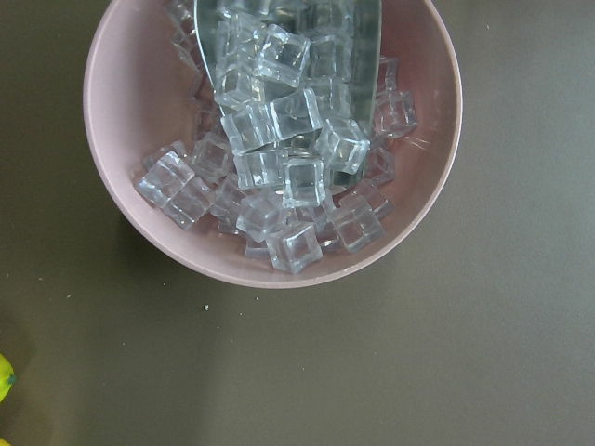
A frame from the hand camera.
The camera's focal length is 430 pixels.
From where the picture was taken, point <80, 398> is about 307 millimetres away.
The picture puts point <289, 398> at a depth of 315 millimetres.
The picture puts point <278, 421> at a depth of 314 millimetres.
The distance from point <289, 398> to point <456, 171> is 211 millimetres.
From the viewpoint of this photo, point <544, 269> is 329 millimetres away.
